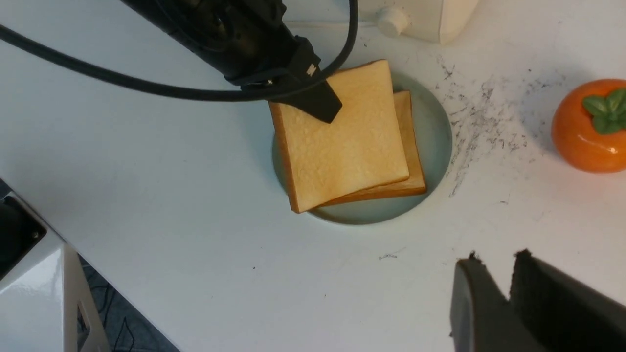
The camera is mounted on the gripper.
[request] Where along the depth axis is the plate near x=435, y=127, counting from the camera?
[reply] About 46.9 cm from the camera.
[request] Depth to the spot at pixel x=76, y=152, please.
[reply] I'd say 54.5 cm.
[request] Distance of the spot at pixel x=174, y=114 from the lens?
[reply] About 54.4 cm.
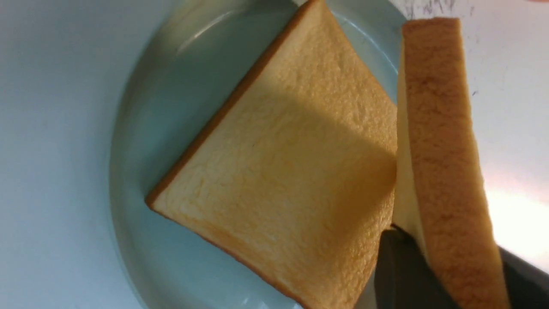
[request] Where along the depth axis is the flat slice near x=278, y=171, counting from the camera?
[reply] About 15.9 cm from the camera.
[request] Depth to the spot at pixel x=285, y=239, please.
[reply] I'd say 16.3 cm.
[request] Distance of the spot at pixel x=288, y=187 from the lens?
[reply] About 16.1 cm.
